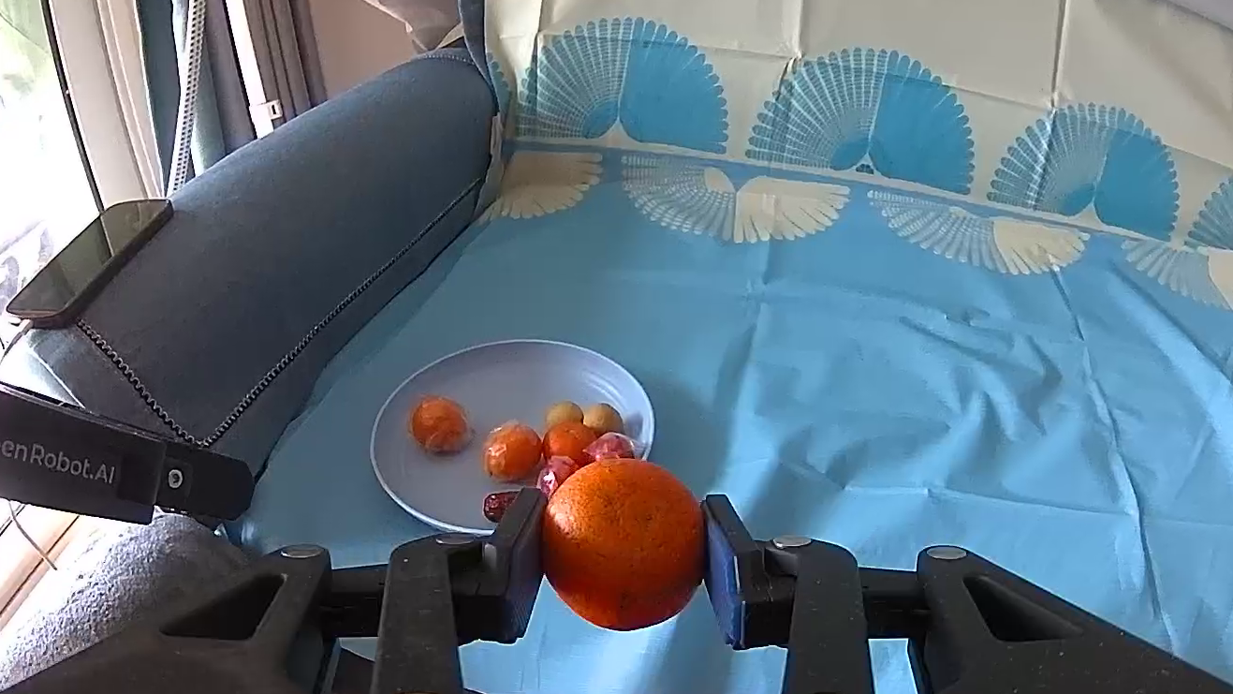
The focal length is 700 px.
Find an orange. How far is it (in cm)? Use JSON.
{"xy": [623, 530], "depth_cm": 11.9}
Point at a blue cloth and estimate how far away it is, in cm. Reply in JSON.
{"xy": [1169, 459], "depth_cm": 42.4}
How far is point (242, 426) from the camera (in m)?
0.444
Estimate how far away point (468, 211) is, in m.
0.793
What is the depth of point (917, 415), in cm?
49.7
